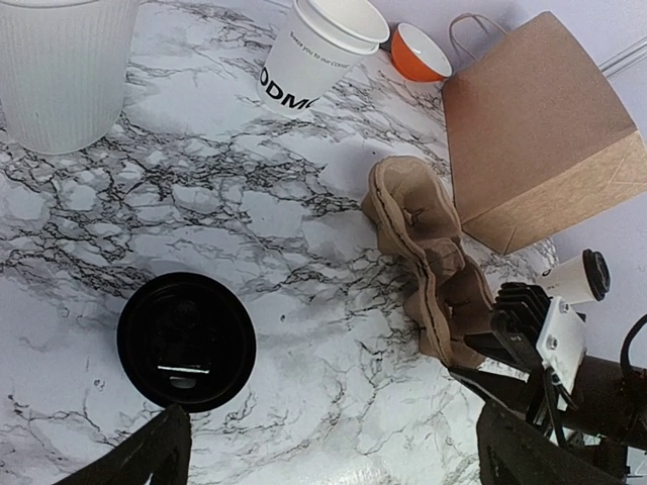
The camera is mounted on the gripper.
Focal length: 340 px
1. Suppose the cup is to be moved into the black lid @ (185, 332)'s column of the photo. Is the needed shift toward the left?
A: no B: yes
B
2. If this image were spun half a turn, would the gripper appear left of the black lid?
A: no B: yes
B
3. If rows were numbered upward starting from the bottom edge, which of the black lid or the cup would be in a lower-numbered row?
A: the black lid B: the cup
A
